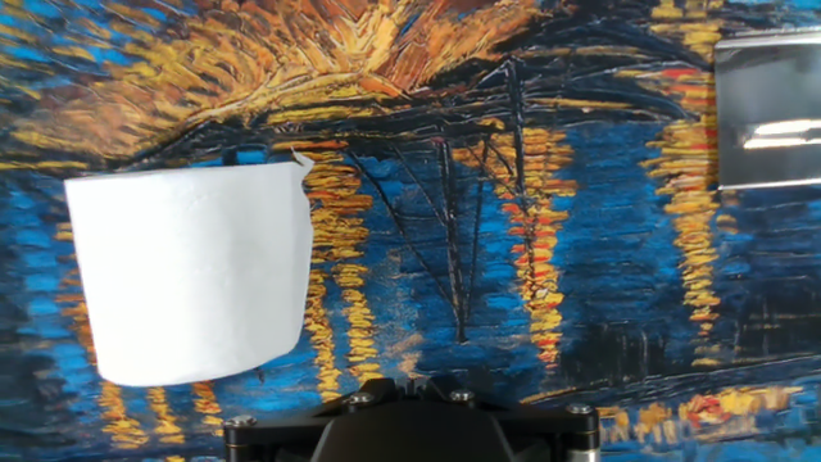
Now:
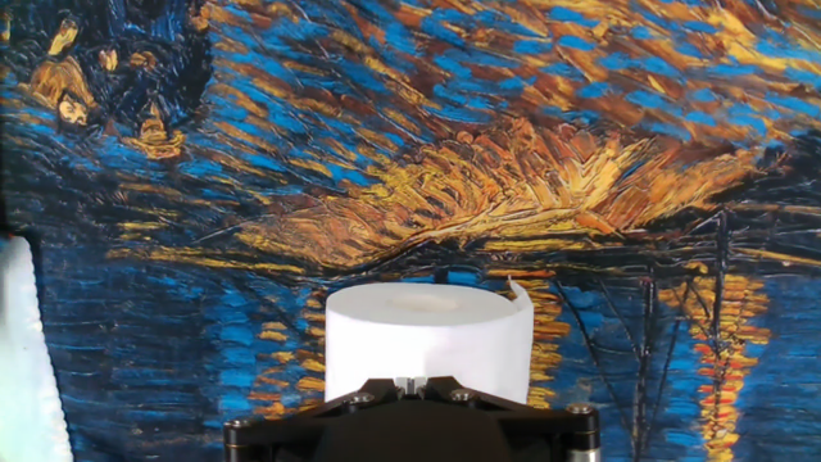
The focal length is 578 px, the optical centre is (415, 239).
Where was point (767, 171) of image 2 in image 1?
[553, 12]
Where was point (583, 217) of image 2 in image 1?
[366, 81]
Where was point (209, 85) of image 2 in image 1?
out of view
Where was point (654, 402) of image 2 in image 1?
[470, 268]
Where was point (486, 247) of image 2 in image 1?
[269, 120]
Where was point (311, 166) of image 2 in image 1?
[73, 52]
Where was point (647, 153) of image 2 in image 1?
[419, 4]
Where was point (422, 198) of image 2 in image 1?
[195, 75]
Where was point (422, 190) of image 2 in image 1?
[194, 67]
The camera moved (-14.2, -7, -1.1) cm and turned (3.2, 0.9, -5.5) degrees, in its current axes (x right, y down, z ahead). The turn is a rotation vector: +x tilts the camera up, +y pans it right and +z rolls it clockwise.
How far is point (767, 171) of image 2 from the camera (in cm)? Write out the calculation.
Match in image 1: (553, 12)
Lens distortion: small
Corrected for the turn = (553, 12) rotated by (-3.2, -0.9, 5.5) degrees = (560, 63)
Shift in x = 560 - 767 = -207 px
Pixels from centre = 560 - 415 = 145 px
Depth = (focal length × move right - pixels from centre × move ahead) / shift = (578 × (-14.2) - 145 × (-1.1)) / (-207) = (-8207.6 - (-159.5)) / (-207) = -8048.1 / (-207) = 38.9 cm
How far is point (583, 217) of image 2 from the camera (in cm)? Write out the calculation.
Match in image 1: (366, 81)
Lens distortion: small
Corrected for the turn = (366, 81) rotated by (-3.2, -0.9, 5.5) degrees = (371, 111)
Shift in x = 371 - 583 = -212 px
Pixels from centre = 371 - 415 = -44 px
Depth = (focal length × move right - pixels from centre × move ahead) / shift = (578 × (-14.2) - (-44) × (-1.1)) / (-212) = (-8207.6 - 48.4) / (-212) = -8256 / (-212) = 38.9 cm
